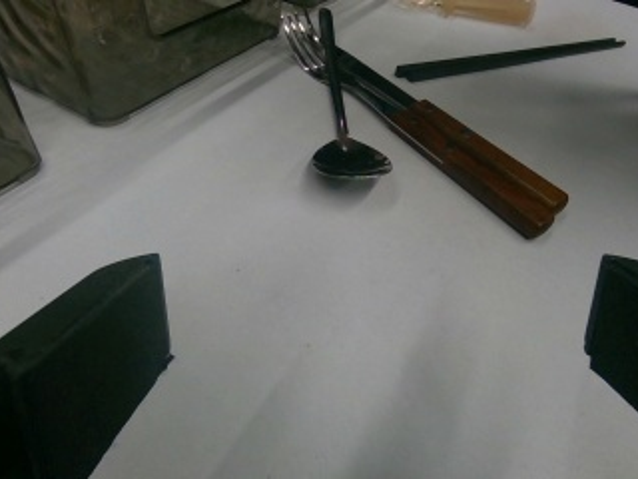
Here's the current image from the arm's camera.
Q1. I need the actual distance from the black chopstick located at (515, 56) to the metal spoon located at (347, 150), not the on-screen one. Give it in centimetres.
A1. 19.3 cm

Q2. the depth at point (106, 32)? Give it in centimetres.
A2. 18.3 cm

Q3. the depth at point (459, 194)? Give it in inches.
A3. 8.0 in

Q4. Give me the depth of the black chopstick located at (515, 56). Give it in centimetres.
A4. 31.1 cm

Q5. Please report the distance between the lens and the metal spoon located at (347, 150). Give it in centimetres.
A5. 20.3 cm

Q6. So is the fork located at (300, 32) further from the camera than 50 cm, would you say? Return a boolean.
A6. False

